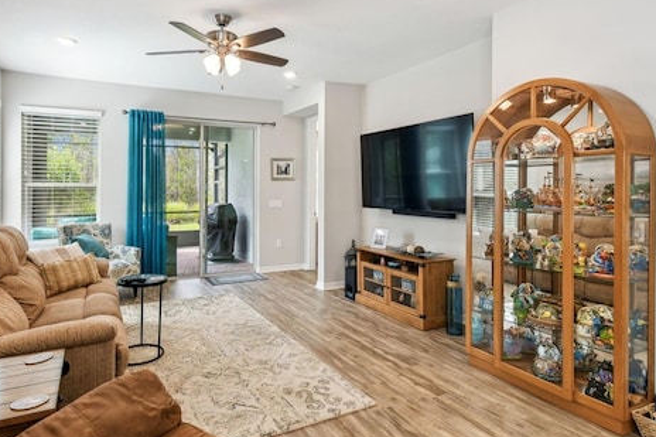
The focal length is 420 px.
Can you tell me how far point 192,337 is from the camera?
12.0 ft

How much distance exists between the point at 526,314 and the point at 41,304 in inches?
131

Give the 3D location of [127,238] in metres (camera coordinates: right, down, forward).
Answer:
(-2.66, 0.26, 5.28)

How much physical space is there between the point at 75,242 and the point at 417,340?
145 inches

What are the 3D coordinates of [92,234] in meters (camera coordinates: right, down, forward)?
(-2.87, 0.19, 4.81)

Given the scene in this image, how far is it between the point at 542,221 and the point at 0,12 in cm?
427

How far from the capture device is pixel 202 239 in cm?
608

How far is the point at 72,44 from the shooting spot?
3.63 metres

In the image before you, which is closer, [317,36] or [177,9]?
[177,9]

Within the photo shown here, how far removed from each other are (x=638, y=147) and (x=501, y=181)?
78 centimetres

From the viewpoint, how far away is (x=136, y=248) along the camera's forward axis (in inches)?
198

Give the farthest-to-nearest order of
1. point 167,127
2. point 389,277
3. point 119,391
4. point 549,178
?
point 167,127 > point 389,277 > point 549,178 > point 119,391

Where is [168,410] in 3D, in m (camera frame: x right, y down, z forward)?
(-0.53, 0.64, 1.38)

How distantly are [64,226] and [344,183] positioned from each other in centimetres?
348

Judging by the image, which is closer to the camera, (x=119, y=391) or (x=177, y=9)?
(x=119, y=391)

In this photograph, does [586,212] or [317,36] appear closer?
[586,212]

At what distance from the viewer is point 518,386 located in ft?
9.84

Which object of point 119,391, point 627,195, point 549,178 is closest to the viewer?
point 119,391

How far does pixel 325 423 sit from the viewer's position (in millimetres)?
2471

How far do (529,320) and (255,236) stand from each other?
421 cm

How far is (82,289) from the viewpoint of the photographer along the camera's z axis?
3.46 meters

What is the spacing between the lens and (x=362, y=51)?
13.5 ft

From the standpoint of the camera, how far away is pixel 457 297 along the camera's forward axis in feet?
13.3
